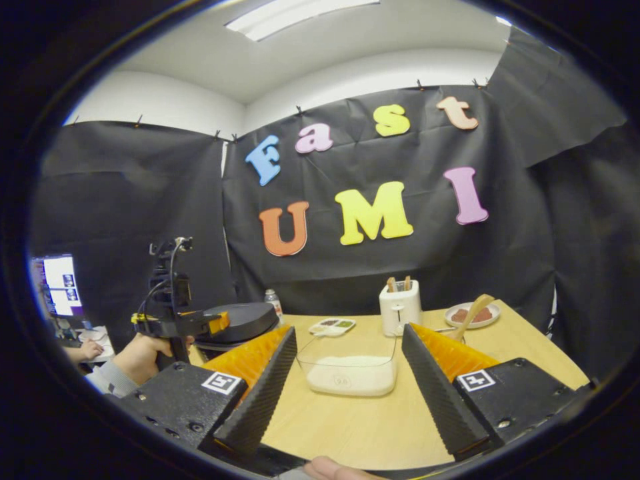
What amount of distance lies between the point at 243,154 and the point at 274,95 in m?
1.355

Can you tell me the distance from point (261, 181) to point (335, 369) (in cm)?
123.8

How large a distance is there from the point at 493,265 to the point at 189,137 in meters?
2.024

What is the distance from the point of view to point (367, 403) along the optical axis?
0.299m

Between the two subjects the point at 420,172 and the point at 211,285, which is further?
the point at 211,285

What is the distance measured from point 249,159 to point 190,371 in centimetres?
151.6

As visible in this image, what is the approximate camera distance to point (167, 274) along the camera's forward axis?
0.953ft

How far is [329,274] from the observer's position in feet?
3.514

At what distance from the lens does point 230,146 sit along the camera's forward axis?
141.6 centimetres

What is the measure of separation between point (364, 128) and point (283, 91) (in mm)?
1645

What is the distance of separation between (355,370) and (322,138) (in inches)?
50.12

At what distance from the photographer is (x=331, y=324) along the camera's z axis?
2.662 feet

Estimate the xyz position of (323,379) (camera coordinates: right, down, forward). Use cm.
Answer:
(-0.3, 33.0, 36.4)

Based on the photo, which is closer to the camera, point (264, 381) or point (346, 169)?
point (264, 381)

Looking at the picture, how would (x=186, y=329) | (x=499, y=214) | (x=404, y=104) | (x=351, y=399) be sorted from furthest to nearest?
1. (x=404, y=104)
2. (x=499, y=214)
3. (x=351, y=399)
4. (x=186, y=329)

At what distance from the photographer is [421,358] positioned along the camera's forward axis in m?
0.097

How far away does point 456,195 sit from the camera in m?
0.859

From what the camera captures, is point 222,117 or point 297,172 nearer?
point 297,172

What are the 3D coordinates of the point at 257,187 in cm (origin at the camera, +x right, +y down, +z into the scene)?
(-40.9, -38.2, 130.1)

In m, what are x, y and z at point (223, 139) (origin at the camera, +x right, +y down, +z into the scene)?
(-0.775, -0.883, 1.384)

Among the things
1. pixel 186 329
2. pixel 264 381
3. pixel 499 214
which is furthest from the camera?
pixel 499 214

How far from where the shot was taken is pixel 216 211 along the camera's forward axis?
1277 millimetres

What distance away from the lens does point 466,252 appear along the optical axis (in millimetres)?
838
